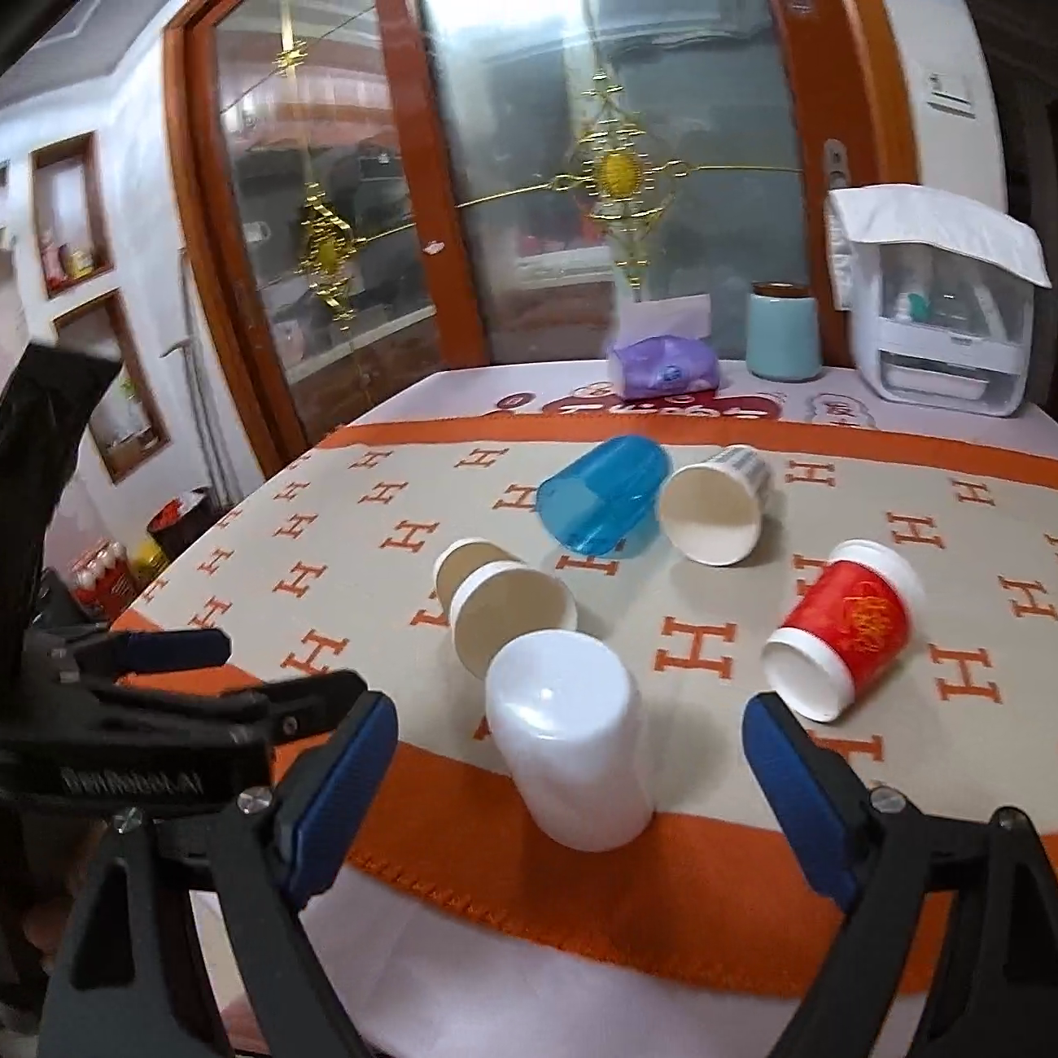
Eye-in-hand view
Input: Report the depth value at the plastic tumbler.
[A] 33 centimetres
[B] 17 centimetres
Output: A
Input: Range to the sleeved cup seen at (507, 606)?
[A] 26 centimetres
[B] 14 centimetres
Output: A
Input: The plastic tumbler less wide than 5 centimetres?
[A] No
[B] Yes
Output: A
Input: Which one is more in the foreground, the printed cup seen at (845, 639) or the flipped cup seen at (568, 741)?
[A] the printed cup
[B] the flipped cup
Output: B
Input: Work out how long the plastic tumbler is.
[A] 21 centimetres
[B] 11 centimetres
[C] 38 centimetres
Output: B
